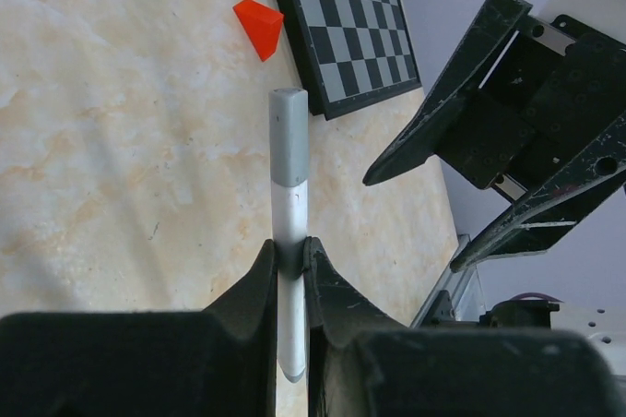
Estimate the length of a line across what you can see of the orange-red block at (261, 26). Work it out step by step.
Real span ≈ 3.2 cm
Opposite edges: (247, 34), (282, 15)
Span in pixels = √((282 − 247)² + (34 − 15)²) = 40 px
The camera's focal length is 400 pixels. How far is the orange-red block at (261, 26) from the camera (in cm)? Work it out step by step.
Depth = focal length × real span / span in pixels = 400 × 3.2 / 40 = 32.0 cm
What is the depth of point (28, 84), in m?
0.186
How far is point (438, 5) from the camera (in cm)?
70.1
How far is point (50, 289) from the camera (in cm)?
18.2
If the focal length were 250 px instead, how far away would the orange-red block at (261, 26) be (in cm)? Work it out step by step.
Depth = focal length × real span / span in pixels = 250 × 3.2 / 40 = 20.0 cm
